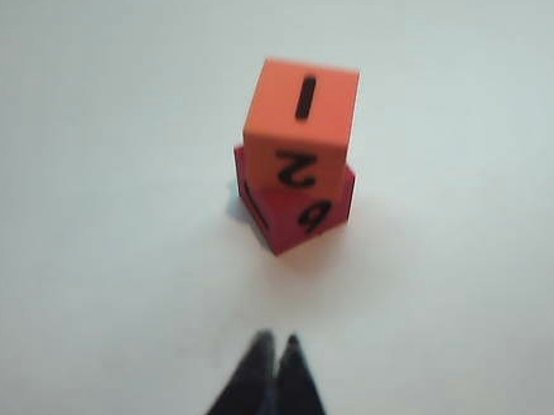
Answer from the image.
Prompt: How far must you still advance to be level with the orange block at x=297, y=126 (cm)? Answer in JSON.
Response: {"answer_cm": 17.3}

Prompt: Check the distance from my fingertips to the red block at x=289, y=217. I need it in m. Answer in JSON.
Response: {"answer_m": 0.217}

